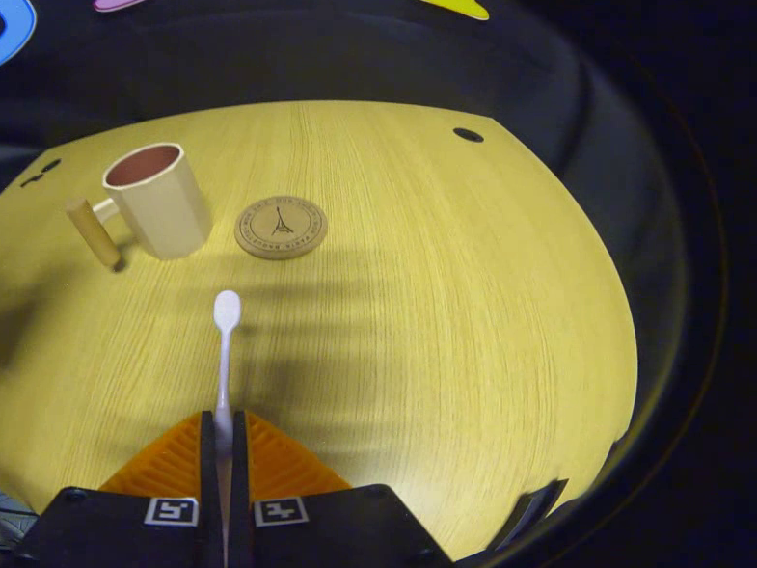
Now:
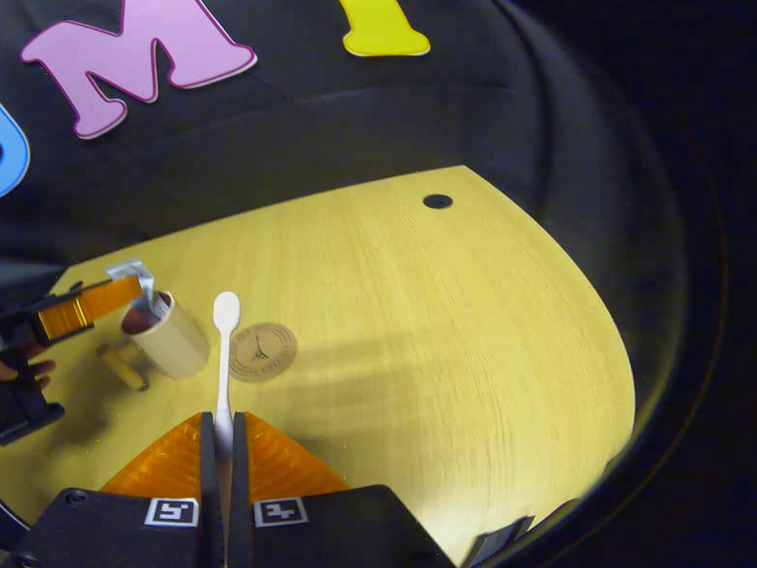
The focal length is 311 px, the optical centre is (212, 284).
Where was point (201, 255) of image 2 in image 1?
[205, 137]
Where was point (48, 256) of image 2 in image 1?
[27, 138]
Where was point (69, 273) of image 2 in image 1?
[48, 153]
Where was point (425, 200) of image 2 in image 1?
[456, 130]
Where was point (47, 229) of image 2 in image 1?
[32, 107]
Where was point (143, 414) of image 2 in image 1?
[119, 302]
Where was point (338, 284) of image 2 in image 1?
[368, 180]
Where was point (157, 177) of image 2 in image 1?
[172, 55]
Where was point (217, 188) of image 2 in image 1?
[236, 75]
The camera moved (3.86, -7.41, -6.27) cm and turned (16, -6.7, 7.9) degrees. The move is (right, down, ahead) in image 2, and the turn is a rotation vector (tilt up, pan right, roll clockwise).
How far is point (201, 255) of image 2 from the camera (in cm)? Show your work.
In image 1: (205, 137)
Lens distortion: too large to triangulate
Estimated depth ≈ 57.9 cm
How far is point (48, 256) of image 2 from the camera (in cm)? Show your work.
In image 1: (27, 138)
Lens distortion: too large to triangulate
Estimated depth ≈ 78.6 cm
